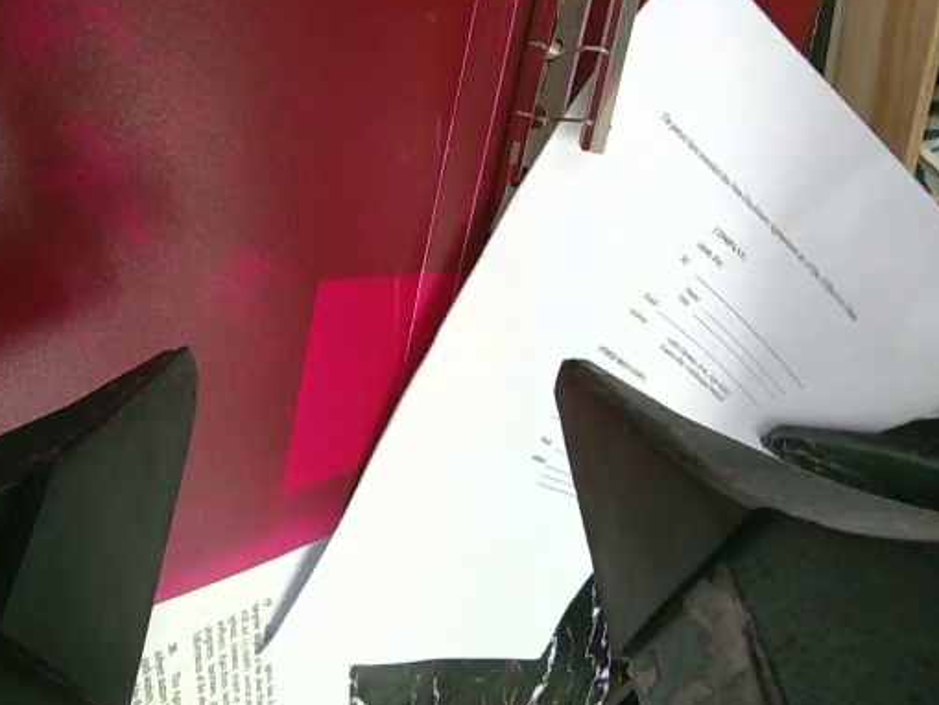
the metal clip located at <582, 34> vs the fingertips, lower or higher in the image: higher
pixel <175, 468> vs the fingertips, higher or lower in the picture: lower
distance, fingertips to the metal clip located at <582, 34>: 15.9cm
